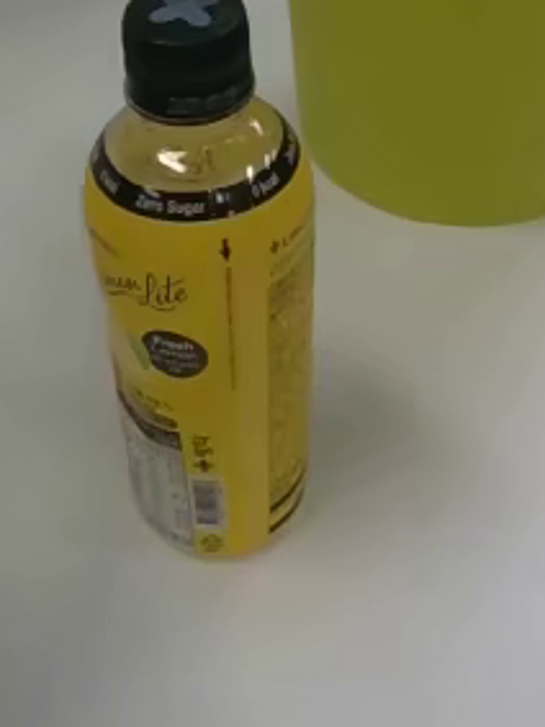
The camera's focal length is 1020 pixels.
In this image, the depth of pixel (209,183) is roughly 0.243 metres.
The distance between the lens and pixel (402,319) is 0.440 metres.
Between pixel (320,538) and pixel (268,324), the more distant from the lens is pixel (320,538).
